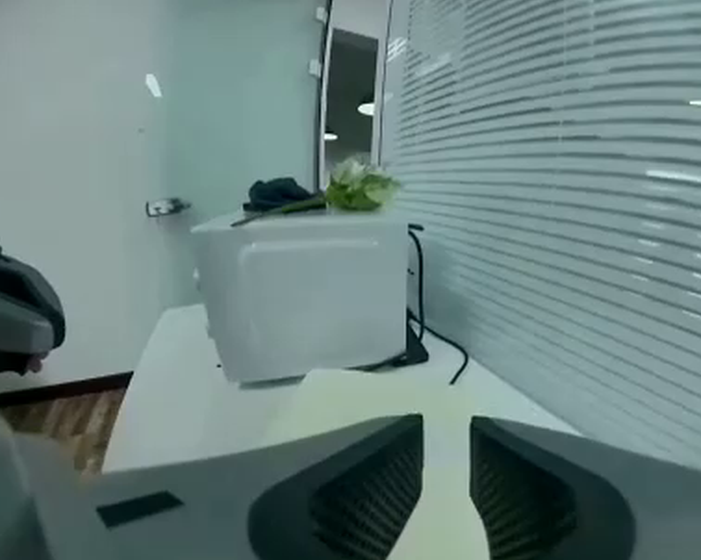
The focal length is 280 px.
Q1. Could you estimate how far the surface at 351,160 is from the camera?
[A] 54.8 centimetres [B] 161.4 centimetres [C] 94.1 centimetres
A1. A

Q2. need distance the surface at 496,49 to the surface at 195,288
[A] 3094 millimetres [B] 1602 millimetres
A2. B

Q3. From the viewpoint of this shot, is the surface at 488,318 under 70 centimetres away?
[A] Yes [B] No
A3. A

